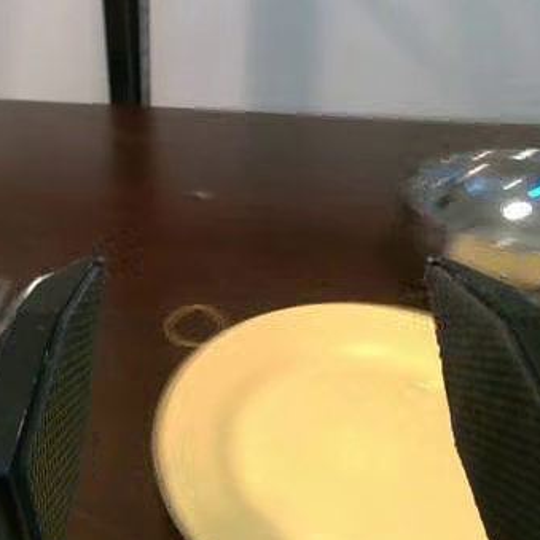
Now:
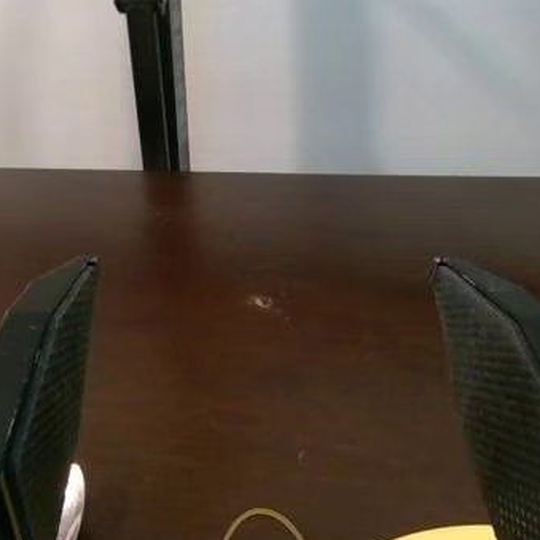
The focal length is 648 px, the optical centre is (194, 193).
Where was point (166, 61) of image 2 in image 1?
[132, 12]
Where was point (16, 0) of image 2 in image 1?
out of view
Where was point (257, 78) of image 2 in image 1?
[212, 33]
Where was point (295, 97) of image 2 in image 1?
[245, 52]
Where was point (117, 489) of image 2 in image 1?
hidden
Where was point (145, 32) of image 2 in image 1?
out of view
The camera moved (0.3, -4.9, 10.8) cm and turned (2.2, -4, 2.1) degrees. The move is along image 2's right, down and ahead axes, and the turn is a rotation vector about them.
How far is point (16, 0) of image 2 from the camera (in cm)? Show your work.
Same point in image 1: out of view, so can't triangulate
Depth by eye ≈ 83.4 cm
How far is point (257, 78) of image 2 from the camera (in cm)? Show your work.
Same point in image 1: (212, 33)
Lens distortion: small
Without the rotation = (212, 33) rotated by (-2.2, 4, -2.1) degrees = (252, 57)
Parallax in y = 57 - 78 = -21 px
Pixels from centre = 57 - 193 = -136 px
Depth = (focal length * move down - pixels from centre * move ahead) / parallax = (648 * (-4.9) - (-136) * 10.8) / (-21) = (-3175.2 - (-1468.8)) / (-21) = -1706.4 / (-21) = 81.3 cm
